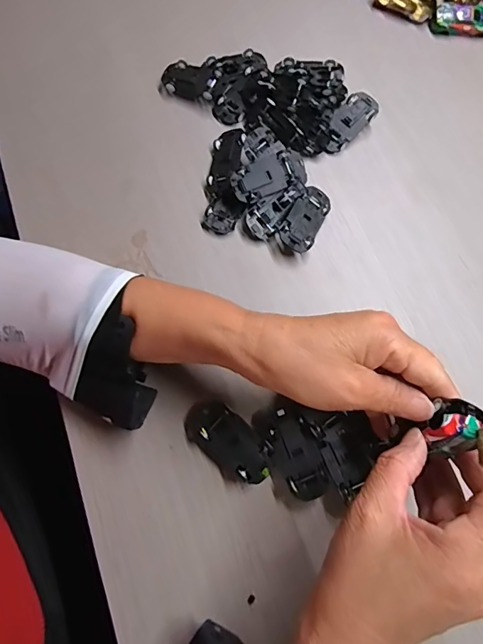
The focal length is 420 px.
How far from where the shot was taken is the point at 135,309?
0.869ft

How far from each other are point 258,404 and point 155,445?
8.4cm

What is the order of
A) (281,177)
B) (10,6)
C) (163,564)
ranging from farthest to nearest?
(10,6) → (281,177) → (163,564)

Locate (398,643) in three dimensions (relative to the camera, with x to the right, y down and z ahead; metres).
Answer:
(0.076, 0.155, 0.212)

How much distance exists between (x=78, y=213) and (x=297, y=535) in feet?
1.012

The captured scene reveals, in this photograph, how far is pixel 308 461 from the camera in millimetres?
309

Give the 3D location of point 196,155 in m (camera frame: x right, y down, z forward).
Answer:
(-0.042, -0.154, 0.385)

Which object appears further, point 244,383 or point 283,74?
point 283,74

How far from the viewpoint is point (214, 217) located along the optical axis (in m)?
0.371

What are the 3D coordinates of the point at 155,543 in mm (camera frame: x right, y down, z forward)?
(-62, 159, 313)

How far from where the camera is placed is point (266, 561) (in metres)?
0.308

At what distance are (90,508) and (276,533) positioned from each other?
137 mm

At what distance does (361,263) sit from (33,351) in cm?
27.0

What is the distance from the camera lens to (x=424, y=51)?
44.3cm

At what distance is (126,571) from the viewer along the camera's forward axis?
309 mm

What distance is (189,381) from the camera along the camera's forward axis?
13.03 inches

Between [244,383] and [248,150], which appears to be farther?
[248,150]

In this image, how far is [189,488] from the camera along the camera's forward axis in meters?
0.321

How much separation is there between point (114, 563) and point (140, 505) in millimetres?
41

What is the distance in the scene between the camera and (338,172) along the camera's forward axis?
392 millimetres

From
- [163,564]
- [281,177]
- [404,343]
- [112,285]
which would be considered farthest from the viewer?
[281,177]

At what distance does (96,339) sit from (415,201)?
0.308 metres
